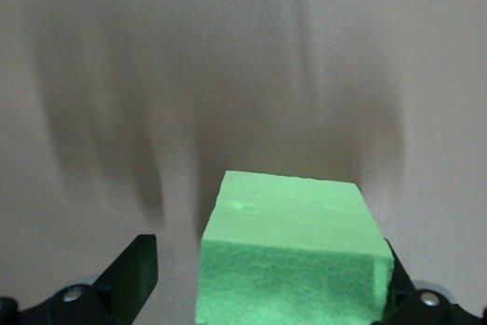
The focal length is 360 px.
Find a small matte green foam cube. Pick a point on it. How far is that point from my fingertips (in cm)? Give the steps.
Where the fingertips would meet: pixel (263, 256), depth ~ 16.4 cm
Small matte green foam cube: pixel (296, 256), depth ~ 10.9 cm
Forward = object depth - fingertip depth = 10.9 - 16.4 = -5.5 cm
Right of the fingertips ~ 1.4 cm
Down from the fingertips ~ -2.1 cm
Total distance = sqrt(forward**2 + right**2 + down**2) = sqrt((-5.5)**2 + 1.4**2 + (-2.1)**2) = 6.1 cm
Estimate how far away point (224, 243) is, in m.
0.108
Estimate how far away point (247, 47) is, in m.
0.156
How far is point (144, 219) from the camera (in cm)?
16.9
